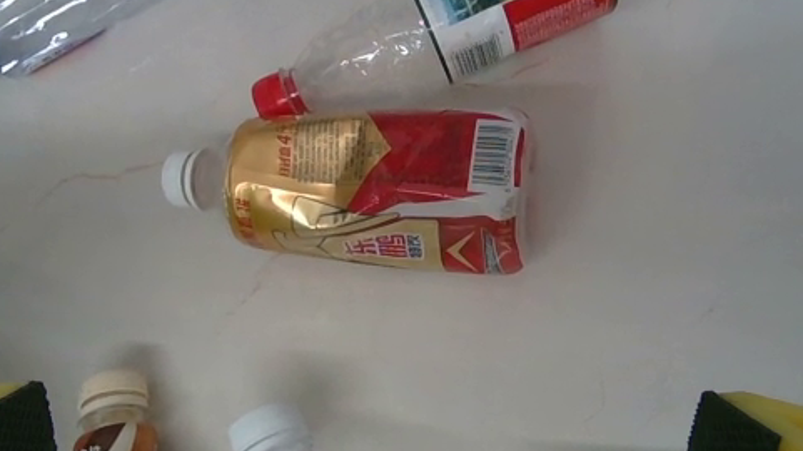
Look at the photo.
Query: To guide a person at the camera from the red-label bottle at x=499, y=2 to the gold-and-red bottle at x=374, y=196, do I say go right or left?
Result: left
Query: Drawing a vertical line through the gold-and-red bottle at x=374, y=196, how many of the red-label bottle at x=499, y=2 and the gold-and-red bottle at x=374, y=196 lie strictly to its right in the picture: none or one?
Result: one
